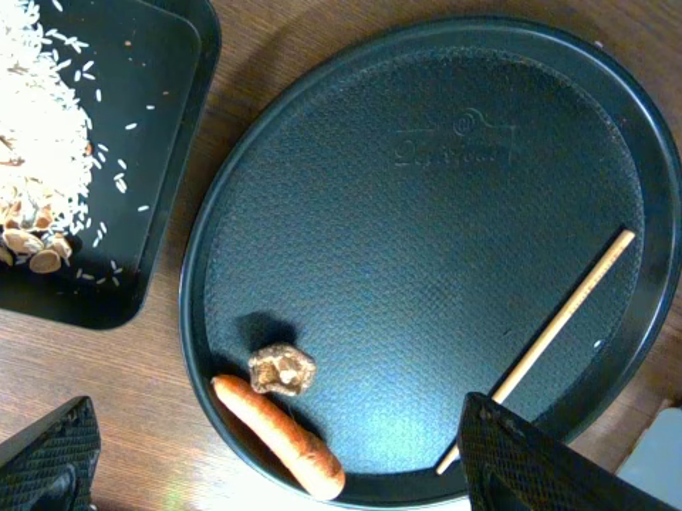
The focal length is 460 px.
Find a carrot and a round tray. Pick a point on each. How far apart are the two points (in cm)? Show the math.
Carrot: at (301, 452), depth ≈ 32.7 cm
Round tray: at (431, 186), depth ≈ 30.6 cm
Gap across the image ≈ 20.4 cm
Depth gap = 32.7 - 30.6 = 2.1 cm
Distance = sqrt(gap across the image^2 + depth gap^2) = sqrt(20.4^2 + 2.1^2) = 20.5 cm
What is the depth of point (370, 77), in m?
0.277
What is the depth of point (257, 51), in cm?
26.6
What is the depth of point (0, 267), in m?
0.275
